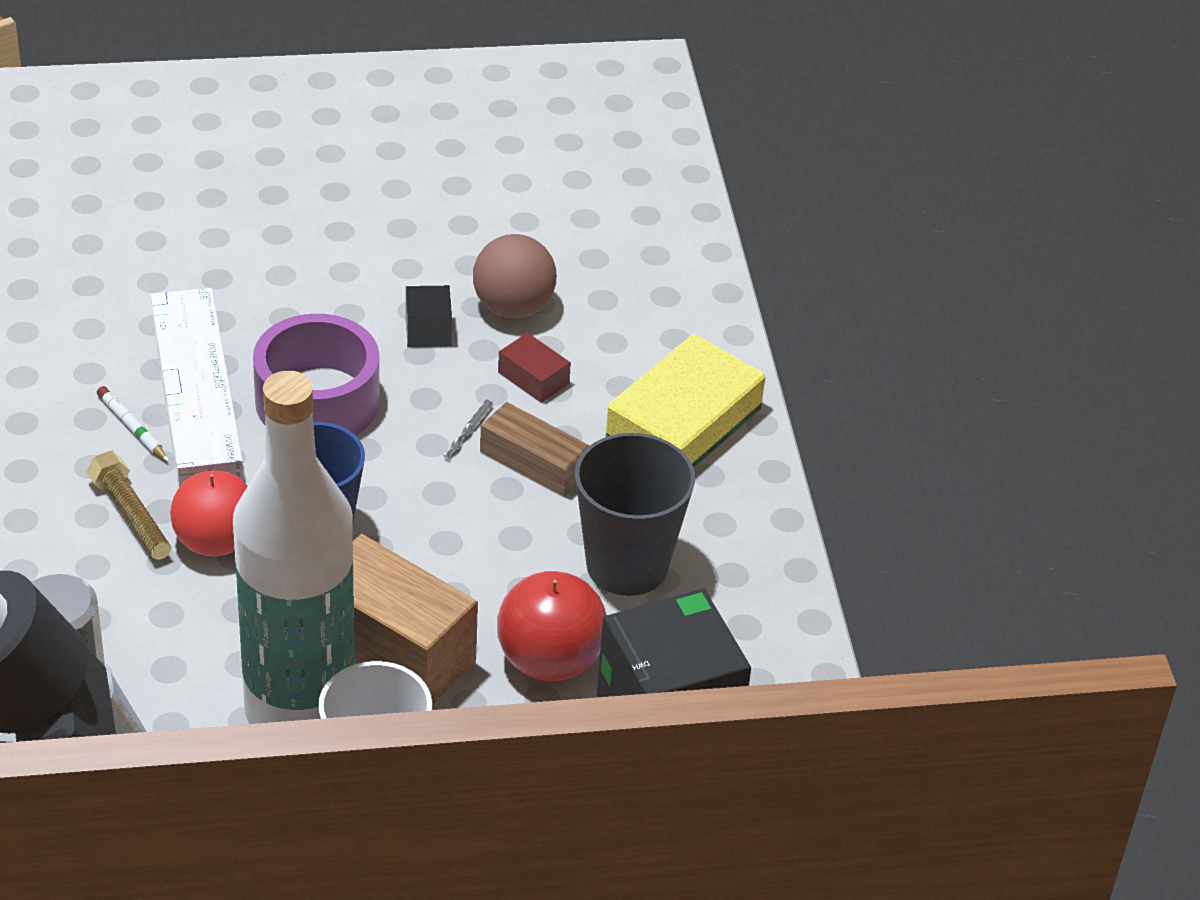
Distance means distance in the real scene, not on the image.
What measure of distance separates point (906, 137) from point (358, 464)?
1.86 m

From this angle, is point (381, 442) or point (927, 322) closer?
point (381, 442)

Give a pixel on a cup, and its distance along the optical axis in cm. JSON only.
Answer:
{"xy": [633, 490], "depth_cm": 196.4}

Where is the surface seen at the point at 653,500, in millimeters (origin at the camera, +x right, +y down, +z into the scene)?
(39, 37, 1964)

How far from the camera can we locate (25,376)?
2080 millimetres

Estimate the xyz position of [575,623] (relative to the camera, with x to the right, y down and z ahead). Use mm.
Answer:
(-17, 118, 1846)

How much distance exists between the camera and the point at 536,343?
6.899ft

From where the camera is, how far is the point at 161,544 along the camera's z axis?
1936 millimetres

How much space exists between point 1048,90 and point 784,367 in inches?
27.75

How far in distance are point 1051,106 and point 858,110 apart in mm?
270

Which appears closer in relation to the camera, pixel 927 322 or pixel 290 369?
pixel 290 369

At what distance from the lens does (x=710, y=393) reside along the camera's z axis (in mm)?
2054

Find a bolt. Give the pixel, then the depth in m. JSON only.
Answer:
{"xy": [115, 482], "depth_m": 1.979}

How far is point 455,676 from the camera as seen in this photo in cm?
187.9

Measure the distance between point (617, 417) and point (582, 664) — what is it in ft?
0.82

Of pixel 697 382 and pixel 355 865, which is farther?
pixel 697 382

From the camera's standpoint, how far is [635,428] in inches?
80.01

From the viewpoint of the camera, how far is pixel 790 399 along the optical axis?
10.744ft

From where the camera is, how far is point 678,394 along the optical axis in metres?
2.05
